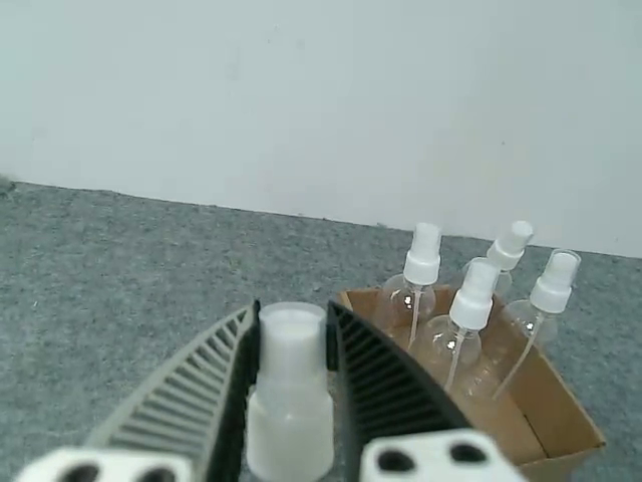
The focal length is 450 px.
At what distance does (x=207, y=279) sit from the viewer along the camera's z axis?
37.8 centimetres

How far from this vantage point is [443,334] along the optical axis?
0.975 feet

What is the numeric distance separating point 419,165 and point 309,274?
0.544 ft

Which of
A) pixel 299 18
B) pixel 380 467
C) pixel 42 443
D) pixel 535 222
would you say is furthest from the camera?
pixel 535 222

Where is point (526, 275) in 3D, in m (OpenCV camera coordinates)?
(0.216, 0.033, 0.474)

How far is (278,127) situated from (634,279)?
0.419m

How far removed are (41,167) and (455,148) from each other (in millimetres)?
403

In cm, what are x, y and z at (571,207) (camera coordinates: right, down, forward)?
(28.3, -4.2, 51.1)

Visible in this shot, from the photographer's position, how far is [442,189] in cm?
48.3

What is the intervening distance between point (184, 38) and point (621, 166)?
454mm

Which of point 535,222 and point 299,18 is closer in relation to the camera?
point 299,18

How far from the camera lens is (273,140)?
0.434 metres

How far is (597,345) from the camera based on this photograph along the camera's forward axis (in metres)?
0.408

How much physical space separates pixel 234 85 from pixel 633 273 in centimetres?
47.2

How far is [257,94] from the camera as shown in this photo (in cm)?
40.8

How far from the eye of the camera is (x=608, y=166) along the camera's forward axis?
1.579 ft

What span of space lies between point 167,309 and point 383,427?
0.957ft

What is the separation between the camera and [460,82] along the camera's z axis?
41.7 cm

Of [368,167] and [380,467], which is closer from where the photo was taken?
[380,467]

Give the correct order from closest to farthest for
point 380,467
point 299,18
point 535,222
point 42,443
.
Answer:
point 380,467
point 42,443
point 299,18
point 535,222

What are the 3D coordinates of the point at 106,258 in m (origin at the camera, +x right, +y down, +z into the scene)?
(-0.175, 0.012, 0.372)

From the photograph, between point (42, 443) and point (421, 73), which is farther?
point (421, 73)

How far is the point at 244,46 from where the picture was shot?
383 millimetres
